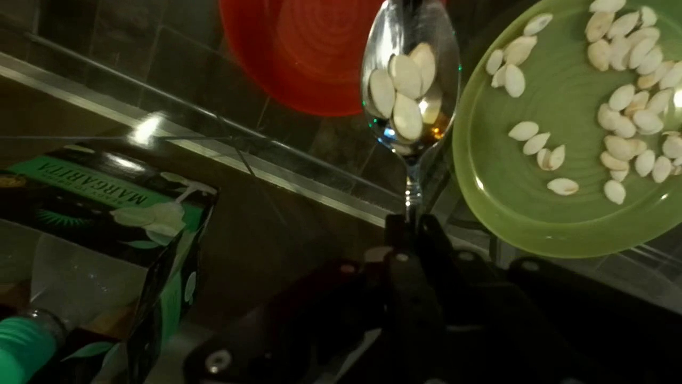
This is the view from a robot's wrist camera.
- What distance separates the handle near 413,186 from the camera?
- The camera sees the handle near 413,186 at a depth of 0.17 meters.
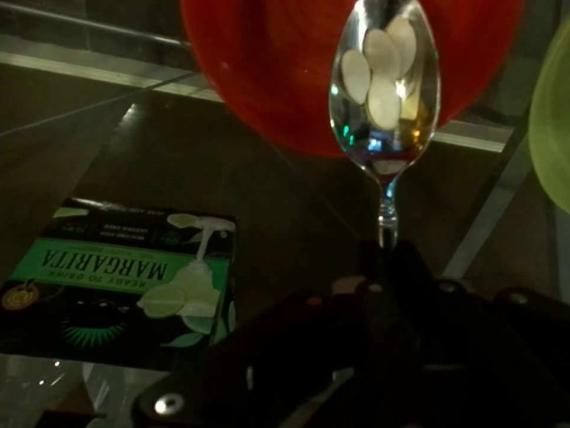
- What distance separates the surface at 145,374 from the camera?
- The camera sees the surface at 145,374 at a depth of 0.21 meters.
